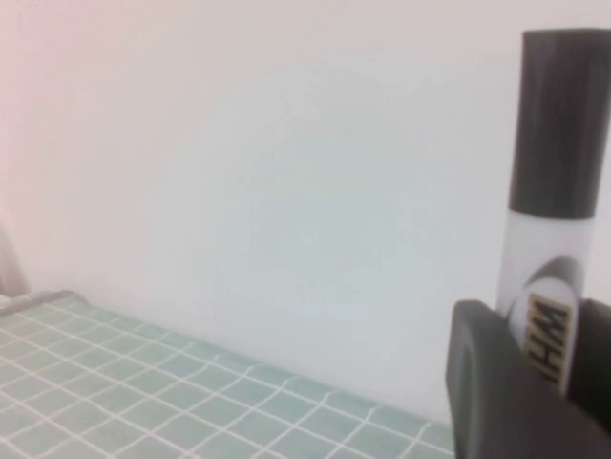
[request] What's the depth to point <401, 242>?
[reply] approximately 47.7 cm
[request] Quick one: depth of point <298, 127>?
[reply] approximately 50.1 cm
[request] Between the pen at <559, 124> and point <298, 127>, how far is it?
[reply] approximately 41.2 cm
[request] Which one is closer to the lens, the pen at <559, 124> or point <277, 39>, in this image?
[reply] the pen at <559, 124>
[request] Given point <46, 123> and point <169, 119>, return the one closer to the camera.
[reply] point <169, 119>
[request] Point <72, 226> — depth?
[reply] approximately 76.6 cm
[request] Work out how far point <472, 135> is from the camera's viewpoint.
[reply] approximately 41.4 cm
